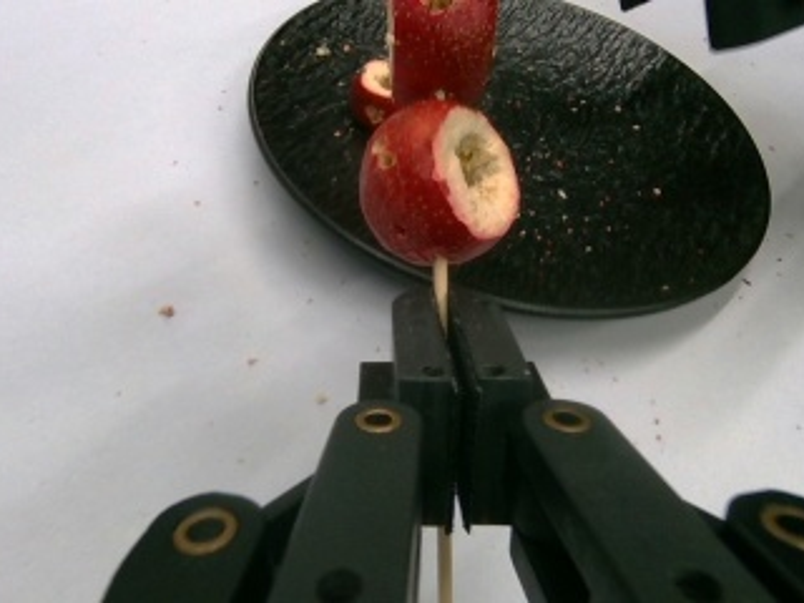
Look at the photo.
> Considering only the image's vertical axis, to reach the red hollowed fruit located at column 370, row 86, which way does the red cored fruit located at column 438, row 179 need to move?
up
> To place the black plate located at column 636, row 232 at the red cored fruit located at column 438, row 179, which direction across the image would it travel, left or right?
left
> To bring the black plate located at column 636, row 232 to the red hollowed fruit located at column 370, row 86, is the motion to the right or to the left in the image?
left
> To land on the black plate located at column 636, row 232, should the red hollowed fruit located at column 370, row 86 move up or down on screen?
down
